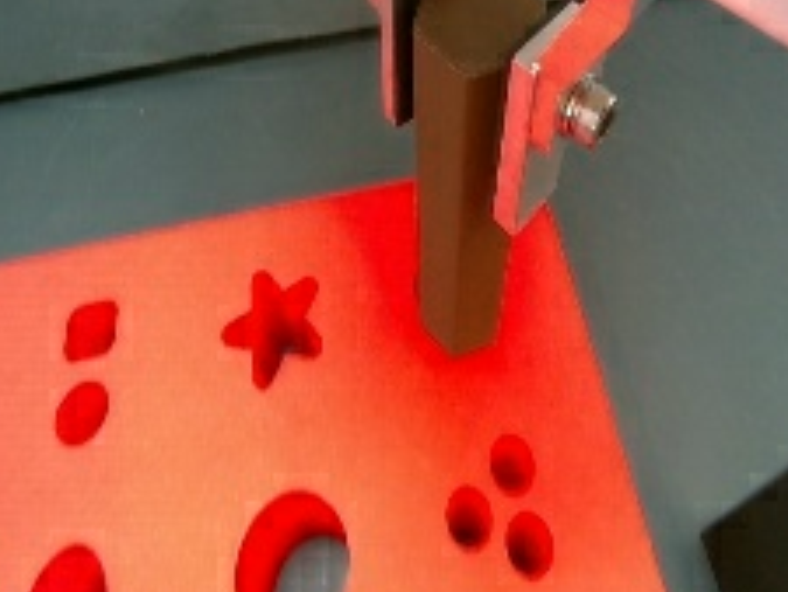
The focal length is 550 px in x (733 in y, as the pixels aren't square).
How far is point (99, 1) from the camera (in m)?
0.314
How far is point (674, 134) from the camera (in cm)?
31.3
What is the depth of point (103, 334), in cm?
21.7
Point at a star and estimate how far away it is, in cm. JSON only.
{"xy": [278, 324], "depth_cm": 22.1}
